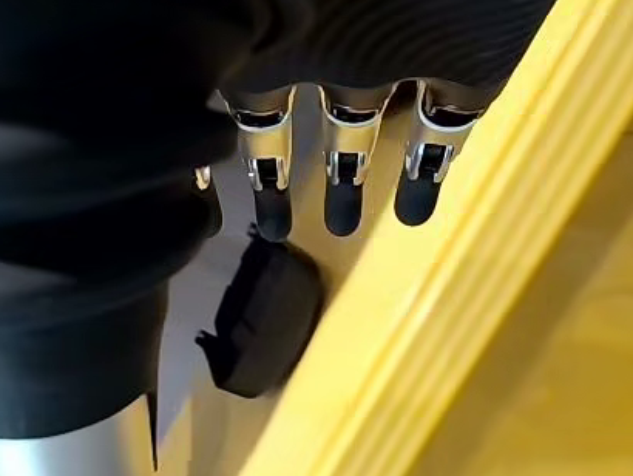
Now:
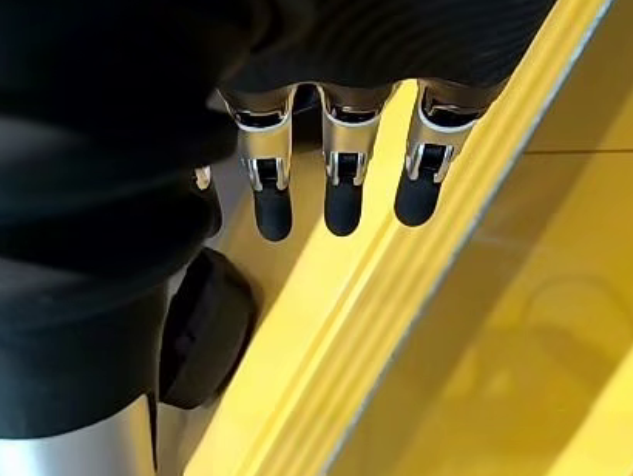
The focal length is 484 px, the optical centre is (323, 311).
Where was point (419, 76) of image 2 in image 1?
on the gripper
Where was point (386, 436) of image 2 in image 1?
[450, 442]
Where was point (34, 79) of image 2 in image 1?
on the gripper
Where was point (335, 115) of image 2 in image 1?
on the gripper
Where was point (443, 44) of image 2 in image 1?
on the gripper
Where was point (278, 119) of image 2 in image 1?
on the gripper
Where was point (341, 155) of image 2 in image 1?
on the gripper
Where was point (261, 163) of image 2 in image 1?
on the gripper
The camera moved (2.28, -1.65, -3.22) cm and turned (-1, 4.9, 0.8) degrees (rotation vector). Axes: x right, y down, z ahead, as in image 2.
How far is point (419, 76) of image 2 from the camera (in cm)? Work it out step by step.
In image 1: it moves with the camera, so can't triangulate
Estimated depth ≈ 8.7 cm
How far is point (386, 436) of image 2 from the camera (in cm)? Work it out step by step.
In image 1: (450, 442)
Lens distortion: small
Without the rotation = (450, 442) rotated by (1, -4.9, -0.8) degrees = (408, 429)
Parallax in x = 408 − 386 = 22 px
Pixels from centre = 408 − 323 = 85 px
Depth = (focal length × move right − pixels from centre × move ahead) / parallax = (484 × 2.28 − 85 × (-3.22)) / 22 = (1103.52 − (-273.7)) / 22 = 1377.22 / 22 = 62.6 cm
